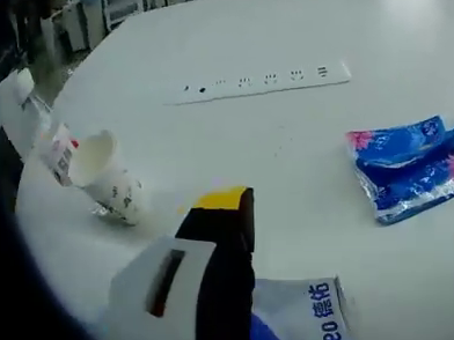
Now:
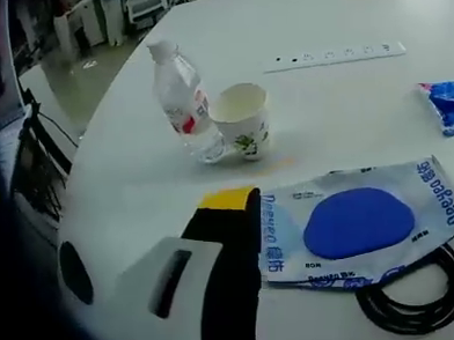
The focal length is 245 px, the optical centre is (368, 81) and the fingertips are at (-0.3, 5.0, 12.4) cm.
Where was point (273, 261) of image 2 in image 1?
out of view
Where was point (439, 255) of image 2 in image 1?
out of view
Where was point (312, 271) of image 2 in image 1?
out of view
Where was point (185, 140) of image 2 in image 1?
[67, 191]
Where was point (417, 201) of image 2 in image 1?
out of view
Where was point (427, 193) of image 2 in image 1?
[316, 337]
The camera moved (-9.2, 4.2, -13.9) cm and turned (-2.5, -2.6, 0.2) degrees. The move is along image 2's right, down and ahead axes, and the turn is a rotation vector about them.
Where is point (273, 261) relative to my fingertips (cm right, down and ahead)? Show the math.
In image 1: out of view, so can't triangulate
Estimated depth ≈ 16.7 cm
Right of the camera ≈ -8.7 cm
Down from the camera ≈ 16.6 cm
Offset = (right, down, depth) - fingertips = (-8.7, 16.6, 16.7) - (-0.3, 5.0, 12.4) = (-8.4, 11.6, 4.3) cm
Is that point where the fingertips would close? no
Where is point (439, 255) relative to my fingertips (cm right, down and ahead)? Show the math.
In image 1: out of view, so can't triangulate
Estimated depth ≈ 18.8 cm
Right of the camera ≈ 7.0 cm
Down from the camera ≈ 17.0 cm
Offset = (right, down, depth) - fingertips = (7.0, 17.0, 18.8) - (-0.3, 5.0, 12.4) = (7.3, 12.0, 6.4) cm
Is that point where the fingertips would close? no
